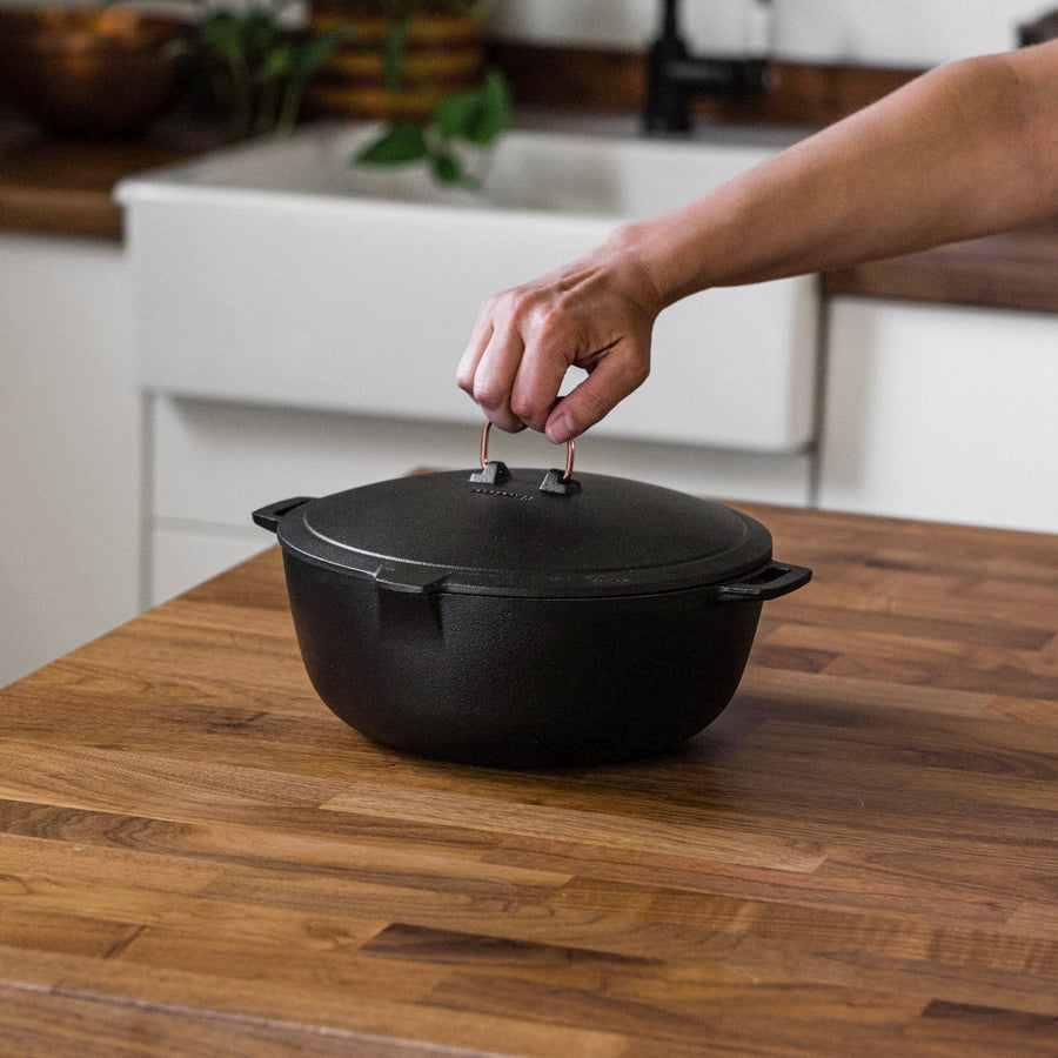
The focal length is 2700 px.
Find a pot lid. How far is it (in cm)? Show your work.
Position in the image: (524, 534)
Endpoints: (274, 527), (768, 541)
Size in pixels = sqrt((768 - 274)**2 + (541 - 527)**2) = 494 px
True size ~ 27.0 cm
Depth = focal length * true size / size in pixels = 2700 * 27.0 / 494 = 147.6 cm
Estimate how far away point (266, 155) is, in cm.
300.7
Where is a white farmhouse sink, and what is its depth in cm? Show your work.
Position in the image: (423, 276)
Endpoints: (132, 253), (814, 314)
Size in pixels = sqrt((814 - 132)**2 + (314 - 253)**2) = 685 px
True size ~ 67.1 cm
Depth = focal length * true size / size in pixels = 2700 * 67.1 / 685 = 264.5 cm
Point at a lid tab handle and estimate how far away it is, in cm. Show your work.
Position in the image: (502, 473)
Endpoints: (481, 461), (580, 483)
Size in pixels = sqrt((580 - 481)**2 + (483 - 461)**2) = 101 px
True size ~ 5.7 cm
Depth = focal length * true size / size in pixels = 2700 * 5.7 / 101 = 152.4 cm
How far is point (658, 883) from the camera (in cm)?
136.5
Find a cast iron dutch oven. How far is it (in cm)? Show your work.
Position in the image: (526, 610)
Endpoints: (290, 601), (798, 587)
Size in pixels = sqrt((798 - 290)**2 + (601 - 587)**2) = 508 px
True size ~ 27.6 cm
Depth = focal length * true size / size in pixels = 2700 * 27.6 / 508 = 146.7 cm
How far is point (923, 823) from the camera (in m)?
1.450
